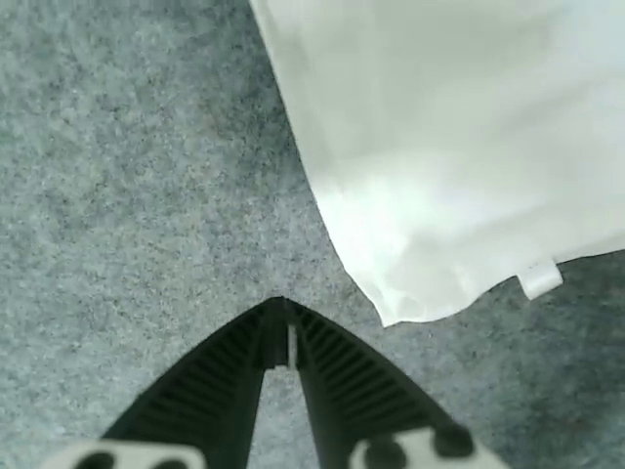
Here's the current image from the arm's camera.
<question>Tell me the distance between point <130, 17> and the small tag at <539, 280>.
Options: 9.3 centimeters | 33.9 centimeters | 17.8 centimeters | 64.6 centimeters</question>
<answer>17.8 centimeters</answer>
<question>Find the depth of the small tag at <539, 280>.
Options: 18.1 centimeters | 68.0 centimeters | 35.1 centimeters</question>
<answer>18.1 centimeters</answer>
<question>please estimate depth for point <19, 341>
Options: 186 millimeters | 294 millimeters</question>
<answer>186 millimeters</answer>
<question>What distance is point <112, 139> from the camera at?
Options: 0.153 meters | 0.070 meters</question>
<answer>0.153 meters</answer>
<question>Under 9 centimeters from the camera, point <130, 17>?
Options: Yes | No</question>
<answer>No</answer>
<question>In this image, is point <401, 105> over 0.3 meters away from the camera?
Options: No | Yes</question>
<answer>No</answer>
